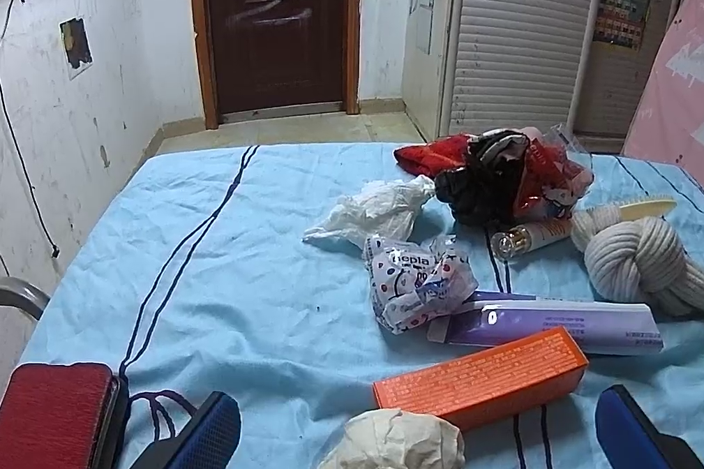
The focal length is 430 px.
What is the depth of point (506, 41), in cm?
171.9
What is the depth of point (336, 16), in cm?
201.0
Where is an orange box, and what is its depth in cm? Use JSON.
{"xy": [506, 380], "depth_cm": 17.0}
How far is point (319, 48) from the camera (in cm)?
211.5
